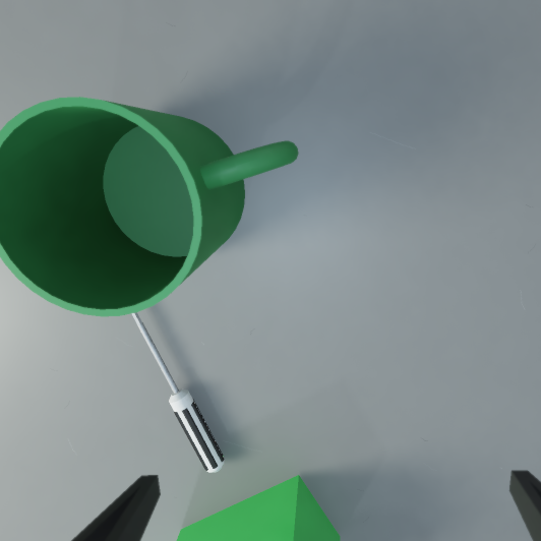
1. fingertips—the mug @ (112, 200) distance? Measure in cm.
That's about 20.8 cm.
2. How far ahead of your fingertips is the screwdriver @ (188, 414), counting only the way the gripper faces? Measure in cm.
About 15.3 cm along the axis.
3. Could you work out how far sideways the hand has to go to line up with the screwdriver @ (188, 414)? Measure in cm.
Around 8.8 cm to the left.
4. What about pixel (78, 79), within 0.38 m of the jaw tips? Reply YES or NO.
YES
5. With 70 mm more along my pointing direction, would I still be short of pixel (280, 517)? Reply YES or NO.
YES
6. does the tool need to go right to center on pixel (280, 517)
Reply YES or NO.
NO
